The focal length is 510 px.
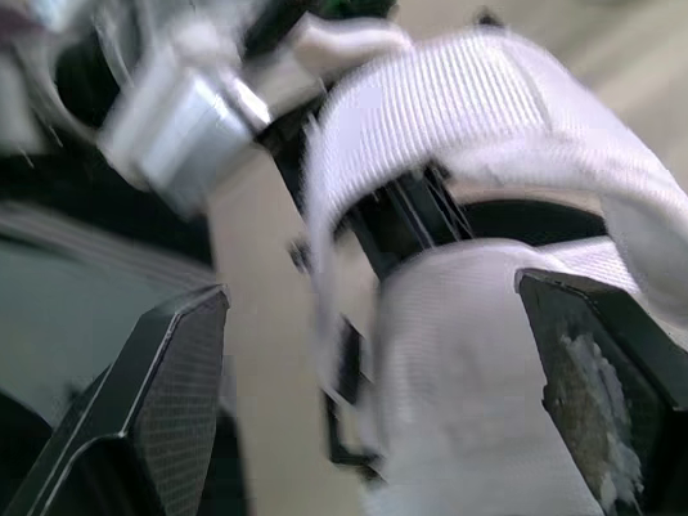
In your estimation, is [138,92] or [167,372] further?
[138,92]

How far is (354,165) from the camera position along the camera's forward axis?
0.095 m

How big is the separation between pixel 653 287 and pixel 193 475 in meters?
0.084

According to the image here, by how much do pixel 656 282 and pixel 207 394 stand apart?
0.081 meters

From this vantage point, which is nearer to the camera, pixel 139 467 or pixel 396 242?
pixel 139 467

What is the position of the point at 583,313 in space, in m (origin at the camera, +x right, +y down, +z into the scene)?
(0.036, 0.008, 0.076)

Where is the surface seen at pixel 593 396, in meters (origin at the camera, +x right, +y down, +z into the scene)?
(0.037, 0.021, 0.074)

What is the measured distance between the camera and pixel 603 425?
0.236 feet

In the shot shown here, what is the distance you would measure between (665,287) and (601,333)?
2.7 centimetres

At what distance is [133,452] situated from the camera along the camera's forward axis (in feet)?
0.195

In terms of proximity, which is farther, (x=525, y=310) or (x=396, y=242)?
(x=396, y=242)

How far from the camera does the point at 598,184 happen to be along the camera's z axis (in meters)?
0.079

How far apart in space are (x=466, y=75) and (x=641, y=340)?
2.11 inches

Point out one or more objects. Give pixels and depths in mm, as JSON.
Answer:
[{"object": "white strap", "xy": [444, 99], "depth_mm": 90}]

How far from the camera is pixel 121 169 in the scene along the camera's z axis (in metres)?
0.127

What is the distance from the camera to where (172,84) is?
113 mm

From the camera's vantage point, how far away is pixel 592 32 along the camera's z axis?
0.235 meters

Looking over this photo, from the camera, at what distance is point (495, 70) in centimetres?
9.0
